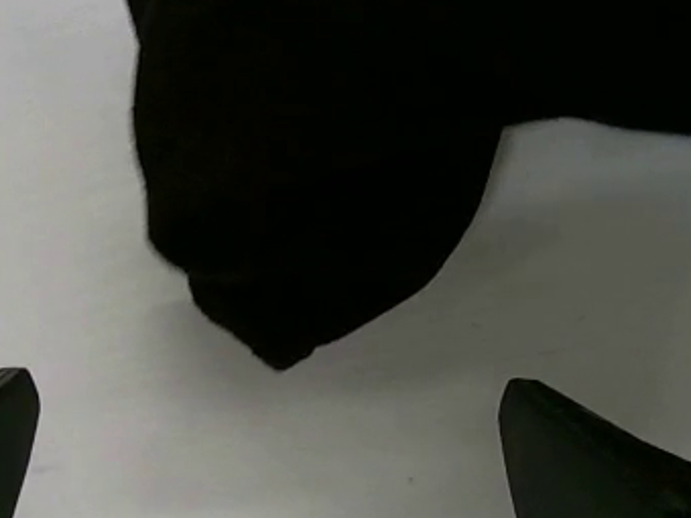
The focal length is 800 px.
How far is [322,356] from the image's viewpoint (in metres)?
0.186

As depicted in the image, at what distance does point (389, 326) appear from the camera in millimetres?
180

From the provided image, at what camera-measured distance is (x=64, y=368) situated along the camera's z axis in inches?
7.80

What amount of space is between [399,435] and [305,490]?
0.102 ft

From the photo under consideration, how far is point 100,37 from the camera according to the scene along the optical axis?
0.530 feet

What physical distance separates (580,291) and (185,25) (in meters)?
0.104

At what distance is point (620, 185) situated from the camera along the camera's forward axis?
16.0 cm

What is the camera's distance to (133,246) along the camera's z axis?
0.181 m

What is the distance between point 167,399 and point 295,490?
4.1 cm

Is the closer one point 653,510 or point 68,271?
point 653,510

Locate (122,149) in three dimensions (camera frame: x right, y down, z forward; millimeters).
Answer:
(-48, -24, 171)

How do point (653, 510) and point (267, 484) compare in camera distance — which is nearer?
point (653, 510)

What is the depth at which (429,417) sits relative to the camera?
0.621ft

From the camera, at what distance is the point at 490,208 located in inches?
6.53

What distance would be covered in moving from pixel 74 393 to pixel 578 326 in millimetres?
125

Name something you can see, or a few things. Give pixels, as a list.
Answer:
- clothing [320, 55]

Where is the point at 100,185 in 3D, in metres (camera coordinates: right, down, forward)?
(-0.055, -0.016, 0.175)

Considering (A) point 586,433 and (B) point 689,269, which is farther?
(B) point 689,269
